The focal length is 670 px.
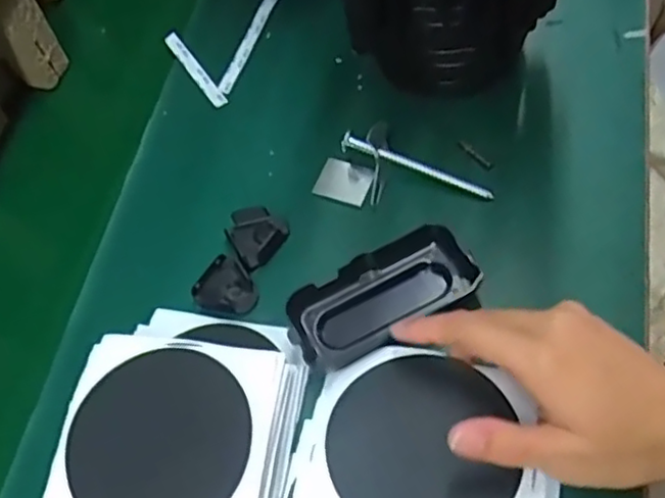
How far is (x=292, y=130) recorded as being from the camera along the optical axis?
1.566 ft

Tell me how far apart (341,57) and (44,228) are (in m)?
0.277

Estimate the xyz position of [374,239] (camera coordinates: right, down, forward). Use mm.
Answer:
(27, -6, 428)

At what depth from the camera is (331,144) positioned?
1.521 ft

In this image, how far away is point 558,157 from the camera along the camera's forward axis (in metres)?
0.431

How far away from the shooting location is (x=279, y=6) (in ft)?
1.765

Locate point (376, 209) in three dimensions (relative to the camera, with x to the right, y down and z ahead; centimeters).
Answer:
(2.8, -2.6, 43.4)

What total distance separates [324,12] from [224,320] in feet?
0.869

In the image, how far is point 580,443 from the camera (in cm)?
29.9

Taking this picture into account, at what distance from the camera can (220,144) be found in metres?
0.483

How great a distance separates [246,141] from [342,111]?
0.072 m

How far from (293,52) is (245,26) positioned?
5.1 centimetres

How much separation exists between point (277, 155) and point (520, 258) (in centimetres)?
17.9

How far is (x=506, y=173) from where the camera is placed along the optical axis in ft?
1.411

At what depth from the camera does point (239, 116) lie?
49.3 cm

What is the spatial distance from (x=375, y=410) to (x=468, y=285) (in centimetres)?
9.3

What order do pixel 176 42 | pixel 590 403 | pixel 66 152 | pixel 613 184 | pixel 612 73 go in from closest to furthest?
pixel 590 403 → pixel 613 184 → pixel 612 73 → pixel 176 42 → pixel 66 152

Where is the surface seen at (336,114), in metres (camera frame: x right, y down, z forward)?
(0.003, -0.096, 0.477)

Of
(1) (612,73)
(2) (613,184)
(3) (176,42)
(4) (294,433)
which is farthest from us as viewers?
(3) (176,42)

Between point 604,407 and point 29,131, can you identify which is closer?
point 604,407

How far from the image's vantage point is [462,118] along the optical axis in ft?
1.503

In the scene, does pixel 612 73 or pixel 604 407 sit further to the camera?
pixel 612 73

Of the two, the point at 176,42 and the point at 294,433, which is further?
the point at 176,42
